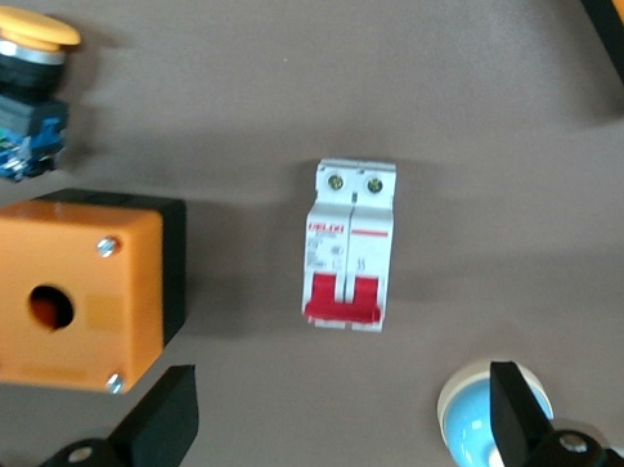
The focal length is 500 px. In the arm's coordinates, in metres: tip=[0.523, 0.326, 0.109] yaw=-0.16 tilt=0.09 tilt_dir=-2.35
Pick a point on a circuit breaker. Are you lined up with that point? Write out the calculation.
Circuit breaker: at (346, 246)
Where the gripper would land: (354, 314)
Offset right in the picture ≈ -0.002 m
Offset up in the picture ≈ 0.028 m
Picture right, in the arm's axes = (cos(yaw), sin(yaw)) = (cos(-0.16), sin(-0.16)) = (0.987, -0.159)
Picture up, in the arm's axes = (-sin(yaw), cos(yaw)) = (0.159, 0.987)
Move = offset right · picture right + offset up · picture up = -0.002 · (0.987, -0.159) + 0.028 · (0.159, 0.987) = (0.002, 0.028) m
New position = tip + move = (0.523, 0.326) + (0.002, 0.028) = (0.525, 0.354) m
Distance to move = √(0.002² + 0.028²) = 0.028 m
Lined up (within 0.02 m)? 0.028 ≥ 0.02, so no
